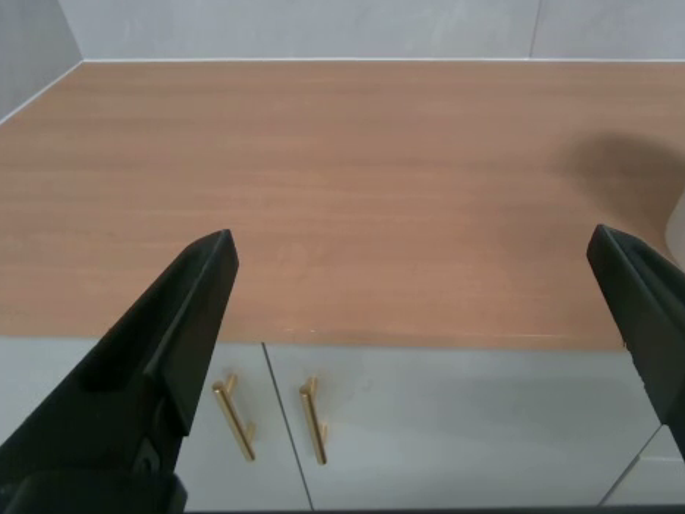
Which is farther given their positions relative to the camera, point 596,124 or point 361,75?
point 361,75

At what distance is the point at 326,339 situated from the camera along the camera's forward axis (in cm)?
38.1

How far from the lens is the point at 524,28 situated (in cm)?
75.1

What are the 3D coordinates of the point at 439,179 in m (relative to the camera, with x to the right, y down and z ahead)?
(0.110, -0.086, 0.528)

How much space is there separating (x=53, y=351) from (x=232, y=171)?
262 mm

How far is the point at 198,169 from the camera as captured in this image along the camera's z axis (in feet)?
1.905

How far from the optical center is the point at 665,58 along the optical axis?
29.48 inches

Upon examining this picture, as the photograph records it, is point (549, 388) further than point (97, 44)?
No

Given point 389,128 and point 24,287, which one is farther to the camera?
point 389,128

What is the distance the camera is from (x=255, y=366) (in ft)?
1.413

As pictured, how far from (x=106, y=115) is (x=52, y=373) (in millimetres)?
393

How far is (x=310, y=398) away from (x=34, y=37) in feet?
2.363

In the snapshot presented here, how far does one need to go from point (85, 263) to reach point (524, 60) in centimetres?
71.1

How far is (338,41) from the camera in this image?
2.639ft

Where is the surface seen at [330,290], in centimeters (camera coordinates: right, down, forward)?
(-0.9, 2.9, 41.9)

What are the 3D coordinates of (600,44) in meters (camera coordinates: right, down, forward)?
(0.427, -0.351, 0.749)

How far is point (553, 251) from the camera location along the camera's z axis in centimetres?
43.1

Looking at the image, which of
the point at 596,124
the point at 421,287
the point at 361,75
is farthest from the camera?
the point at 361,75

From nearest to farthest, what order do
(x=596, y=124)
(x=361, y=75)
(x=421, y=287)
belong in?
(x=421, y=287), (x=596, y=124), (x=361, y=75)

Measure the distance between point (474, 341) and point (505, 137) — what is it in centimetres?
32.7

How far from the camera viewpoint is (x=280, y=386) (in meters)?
0.455

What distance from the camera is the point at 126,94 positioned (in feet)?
2.468

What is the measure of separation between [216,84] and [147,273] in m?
0.419
